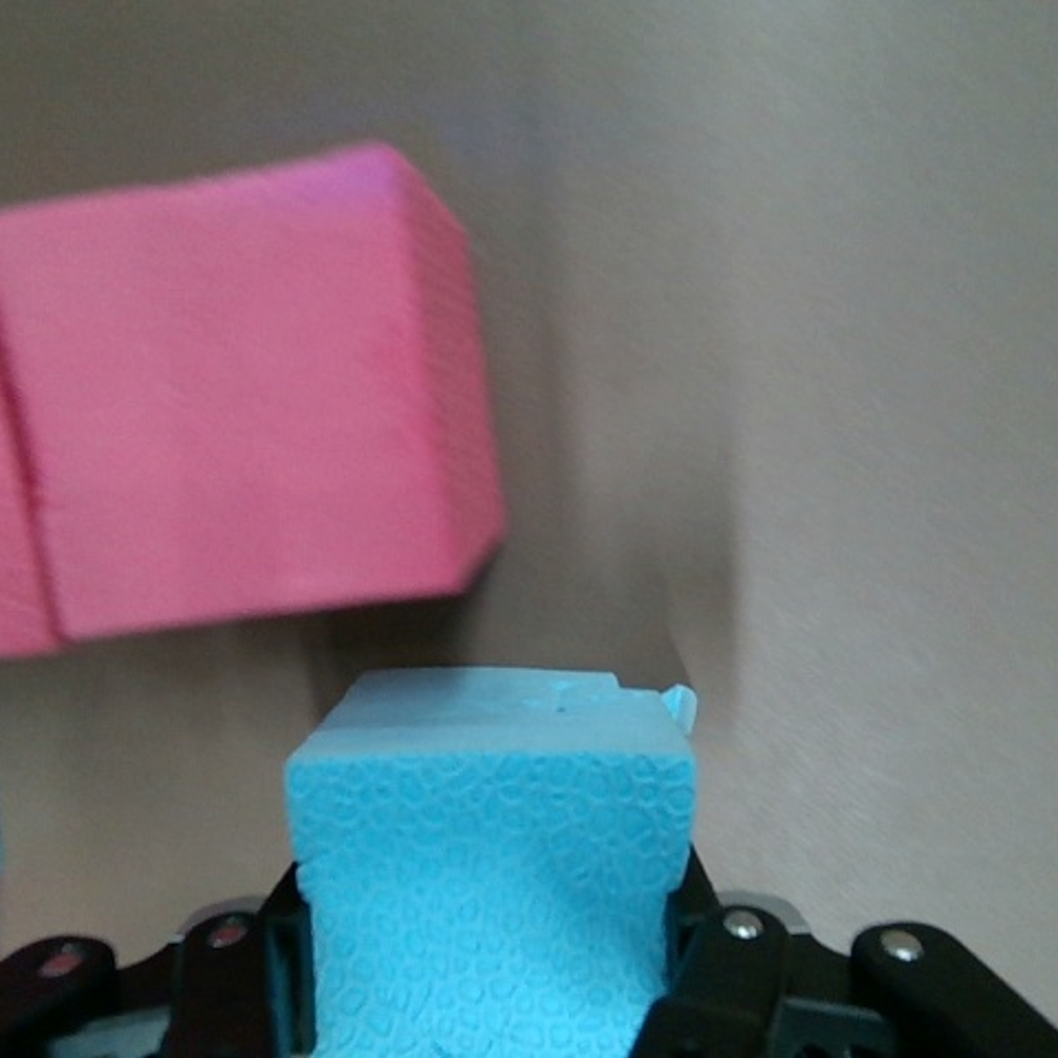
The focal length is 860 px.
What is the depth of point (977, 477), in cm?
17.1
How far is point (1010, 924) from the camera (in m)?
0.18
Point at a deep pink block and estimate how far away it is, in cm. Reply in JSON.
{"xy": [243, 353], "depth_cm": 11.8}
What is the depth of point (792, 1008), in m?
0.10
